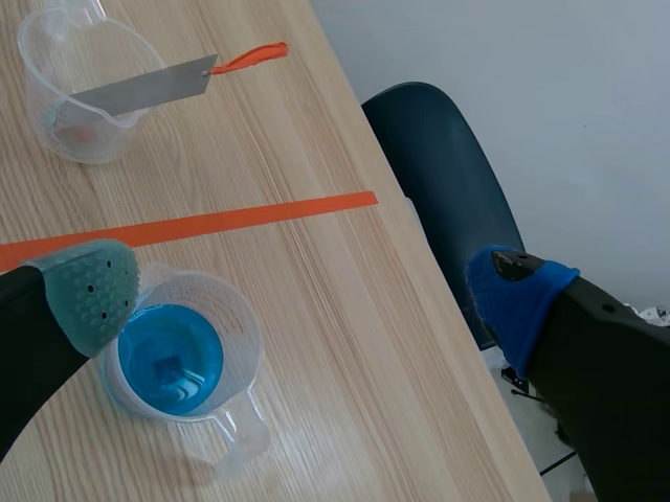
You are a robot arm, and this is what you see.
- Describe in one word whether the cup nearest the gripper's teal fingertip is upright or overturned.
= Upright
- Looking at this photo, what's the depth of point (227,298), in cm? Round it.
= 29
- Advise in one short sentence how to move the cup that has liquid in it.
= Grip it firmly by the handle and keep it level so that nothing spills.
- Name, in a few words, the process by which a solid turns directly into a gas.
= Sublimation
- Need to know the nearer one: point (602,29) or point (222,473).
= point (222,473)
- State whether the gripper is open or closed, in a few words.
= It is open
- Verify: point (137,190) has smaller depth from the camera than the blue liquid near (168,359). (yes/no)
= No
